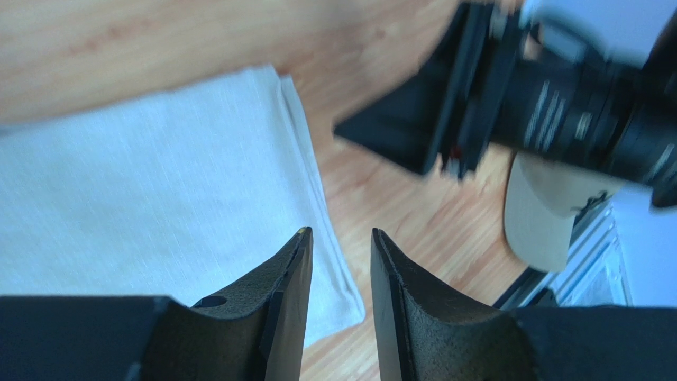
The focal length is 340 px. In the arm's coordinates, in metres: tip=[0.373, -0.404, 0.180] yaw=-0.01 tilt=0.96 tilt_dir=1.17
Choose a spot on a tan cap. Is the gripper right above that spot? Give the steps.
Tan cap: pixel (553, 188)
Where the gripper would land: (250, 213)
Error right in the picture ≈ 0.366 m
Error up in the picture ≈ 0.026 m
Picture right, in the arm's axes = (cos(yaw), sin(yaw)) = (cos(-0.01), sin(-0.01)) = (1.000, -0.010)
Picture up, in the arm's axes = (-sin(yaw), cos(yaw)) = (0.010, 1.000)
Move = error right × picture right + error up × picture up = 0.366 × (1.000, -0.010) + 0.026 × (0.010, 1.000) = (0.366, 0.022) m
Target = tip + move = (0.373, -0.404) + (0.366, 0.022) = (0.739, -0.382) m
Length of the move = √(0.366² + 0.022²) = 0.367 m
Lined up (within 0.02 m)? 0.367 ≥ 0.02, so no
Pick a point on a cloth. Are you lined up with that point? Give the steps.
Cloth: pixel (151, 183)
Where the gripper would land: (250, 213)
Error right in the picture ≈ -0.074 m
Error up in the picture ≈ 0.024 m
Picture right, in the arm's axes = (cos(yaw), sin(yaw)) = (cos(-0.01), sin(-0.01)) = (1.000, -0.010)
Picture up, in the arm's axes = (-sin(yaw), cos(yaw)) = (0.010, 1.000)
Move = error right × picture right + error up × picture up = -0.074 × (1.000, -0.010) + 0.024 × (0.010, 1.000) = (-0.074, 0.025) m
Target = tip + move = (0.373, -0.404) + (-0.074, 0.025) = (0.299, -0.379) m
Length of the move = √((-0.074)² + 0.025²) = 0.078 m
Lined up (within 0.02 m)? 0.078 ≥ 0.02, so no
